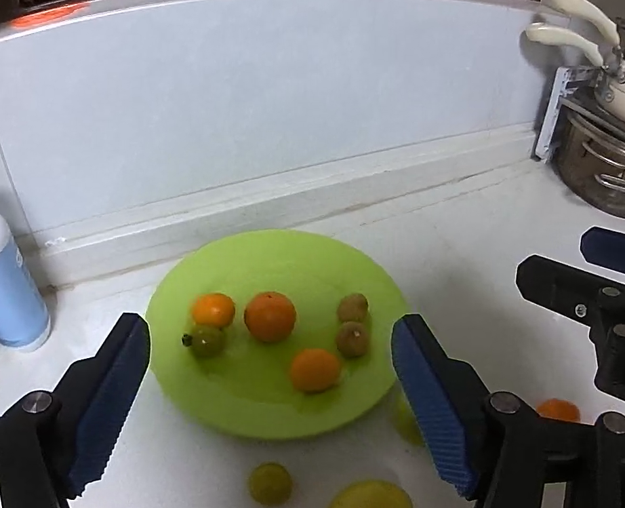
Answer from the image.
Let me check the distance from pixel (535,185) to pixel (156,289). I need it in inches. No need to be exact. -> 21 inches
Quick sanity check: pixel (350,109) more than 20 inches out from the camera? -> nope
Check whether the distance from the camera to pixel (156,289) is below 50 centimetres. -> yep
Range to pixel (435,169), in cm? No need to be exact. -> 51 centimetres
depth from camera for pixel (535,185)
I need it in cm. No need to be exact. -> 56 centimetres
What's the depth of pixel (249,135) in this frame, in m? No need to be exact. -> 0.38 metres
